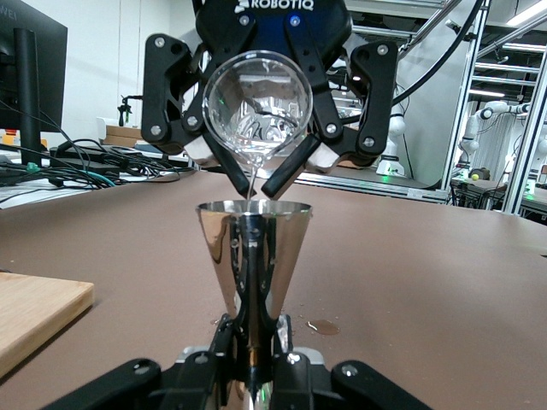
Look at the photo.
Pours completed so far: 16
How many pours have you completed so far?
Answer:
I have completed 16 pours so far.
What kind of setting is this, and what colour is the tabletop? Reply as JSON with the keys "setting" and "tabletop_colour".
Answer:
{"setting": "robotics lab", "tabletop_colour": "brown"}
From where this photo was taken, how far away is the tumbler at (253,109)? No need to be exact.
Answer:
18 cm
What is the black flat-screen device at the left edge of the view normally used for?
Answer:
Displaying a computer's output
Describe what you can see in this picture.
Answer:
A Robotiq gripper tips a clear glass to pour liquid into a shiny metal jigger held by another gripper, above a brown table with cables and lab equipment behind.
